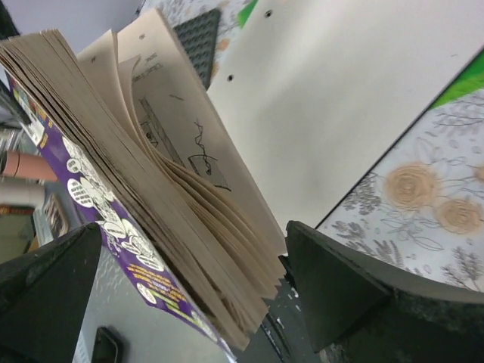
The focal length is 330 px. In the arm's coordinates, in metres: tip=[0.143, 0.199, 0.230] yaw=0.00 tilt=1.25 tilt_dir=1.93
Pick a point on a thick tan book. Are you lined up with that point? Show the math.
Thick tan book: pixel (119, 94)
Where the gripper would land if lowered vertically: (240, 229)
Error right in the picture ≈ -0.028 m
Error up in the picture ≈ 0.067 m
Picture right, in the arm's axes = (cos(yaw), sin(yaw)) = (cos(0.00), sin(0.00)) = (1.000, 0.000)
Picture up, in the arm's axes = (-sin(yaw), cos(yaw)) = (0.000, 1.000)
Move = error right × picture right + error up × picture up = -0.028 × (1.000, 0.000) + 0.067 × (0.000, 1.000) = (-0.028, 0.067) m
New position = tip + move = (0.143, 0.199) + (-0.028, 0.067) = (0.115, 0.266) m
Length of the move = √((-0.028)² + 0.067²) = 0.073 m
Lined up (within 0.02 m)? 0.073 ≥ 0.02, so no
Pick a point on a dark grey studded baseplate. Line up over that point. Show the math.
Dark grey studded baseplate: pixel (197, 30)
Where the gripper would land if lowered vertically: (240, 229)
Error right in the picture ≈ -0.215 m
Error up in the picture ≈ 0.334 m
Picture right, in the arm's axes = (cos(yaw), sin(yaw)) = (cos(0.00), sin(0.00)) = (1.000, 0.000)
Picture up, in the arm's axes = (-sin(yaw), cos(yaw)) = (0.000, 1.000)
Move = error right × picture right + error up × picture up = -0.215 × (1.000, 0.000) + 0.334 × (0.000, 1.000) = (-0.215, 0.334) m
New position = tip + move = (0.143, 0.199) + (-0.215, 0.334) = (-0.072, 0.533) m
Length of the move = √((-0.215)² + 0.334²) = 0.397 m
Lined up before the move (within 0.02 m)? 0.397 ≥ 0.02, so no
